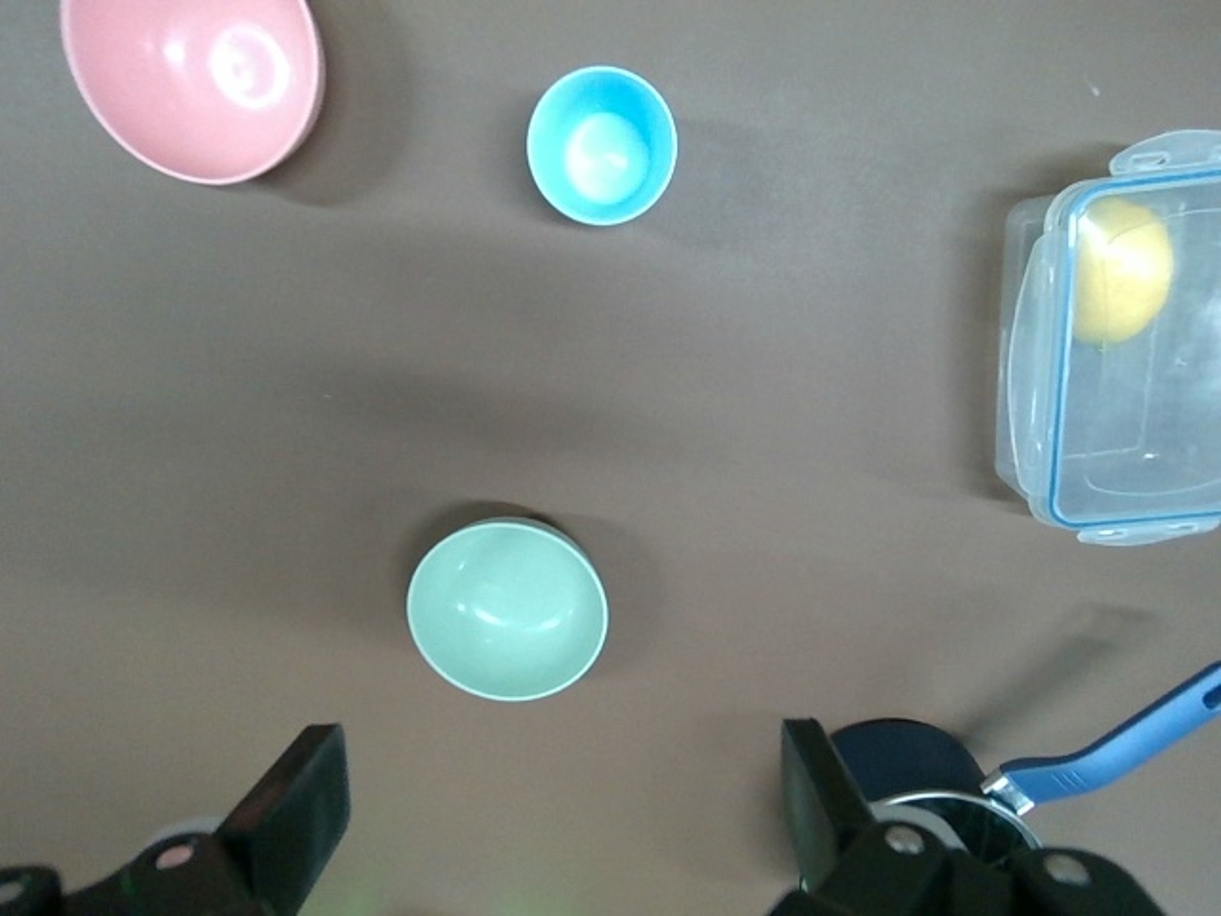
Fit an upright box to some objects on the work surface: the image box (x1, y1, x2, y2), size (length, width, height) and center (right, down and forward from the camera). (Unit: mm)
1. blue cup: [527, 67, 677, 225]; [82, 81, 40]; [-4, -180, 433] mm
2. mint green bowl: [406, 519, 609, 702]; [131, 124, 41]; [-70, 106, 529] mm

